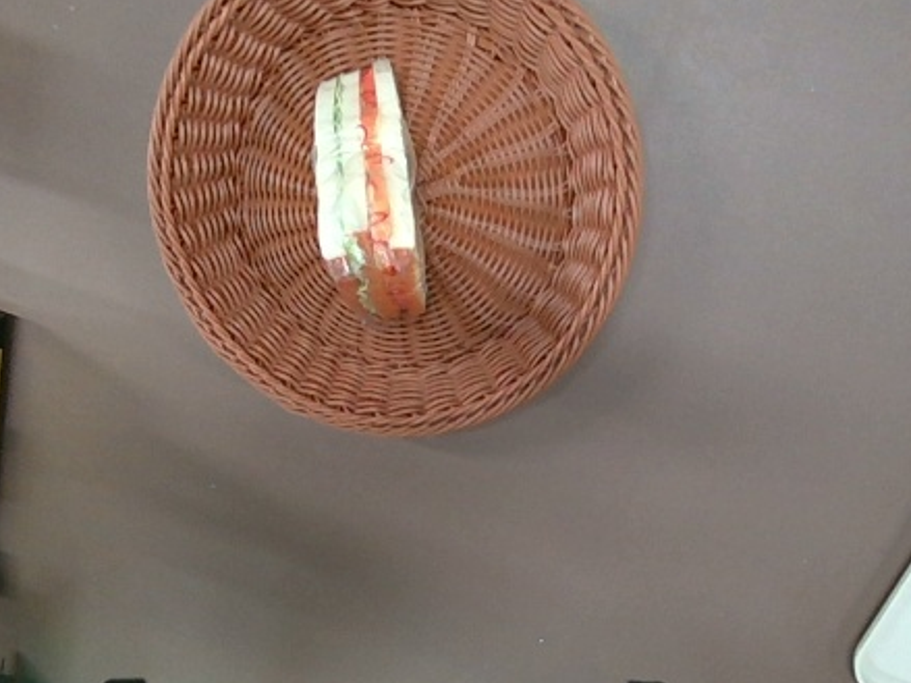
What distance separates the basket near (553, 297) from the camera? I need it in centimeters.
50.6
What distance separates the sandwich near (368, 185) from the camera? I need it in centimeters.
42.1
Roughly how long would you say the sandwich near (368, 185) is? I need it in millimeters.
147
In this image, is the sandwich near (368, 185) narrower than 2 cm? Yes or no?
no
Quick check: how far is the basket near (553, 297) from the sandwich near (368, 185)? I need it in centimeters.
14.3
